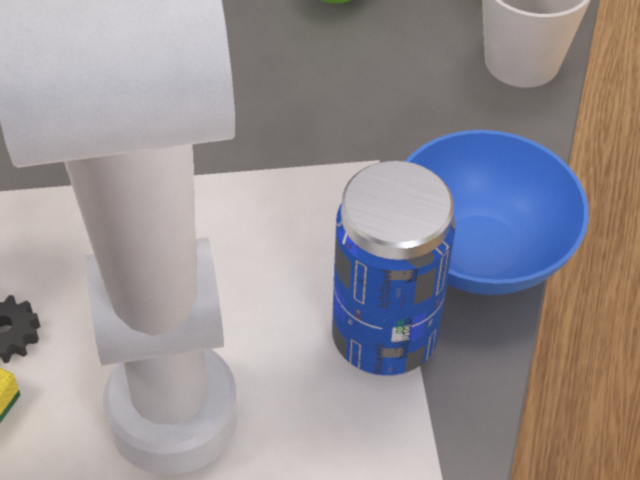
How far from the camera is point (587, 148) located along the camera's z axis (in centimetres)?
212.6

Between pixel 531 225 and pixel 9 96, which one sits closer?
pixel 9 96

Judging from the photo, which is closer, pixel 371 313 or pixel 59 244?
pixel 371 313

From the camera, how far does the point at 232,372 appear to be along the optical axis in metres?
0.819

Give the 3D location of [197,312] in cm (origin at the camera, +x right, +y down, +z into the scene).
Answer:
(-6.4, 3.8, 66.7)

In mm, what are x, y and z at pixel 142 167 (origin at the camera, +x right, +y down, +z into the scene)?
(-59, -24, 421)

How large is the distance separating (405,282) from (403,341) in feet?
0.208

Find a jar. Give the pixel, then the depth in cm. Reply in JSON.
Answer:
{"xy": [391, 266], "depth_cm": 72.2}

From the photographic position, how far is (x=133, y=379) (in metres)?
0.725

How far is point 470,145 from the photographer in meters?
0.889

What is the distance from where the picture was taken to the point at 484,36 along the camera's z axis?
972 mm

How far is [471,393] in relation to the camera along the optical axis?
2.665ft

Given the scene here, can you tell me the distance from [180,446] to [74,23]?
17.01 inches

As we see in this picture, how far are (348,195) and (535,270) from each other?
0.188 metres

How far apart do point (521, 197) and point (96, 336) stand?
35.7cm

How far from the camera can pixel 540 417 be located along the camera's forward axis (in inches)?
71.25

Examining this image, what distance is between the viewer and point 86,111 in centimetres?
36.3

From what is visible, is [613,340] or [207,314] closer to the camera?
[207,314]
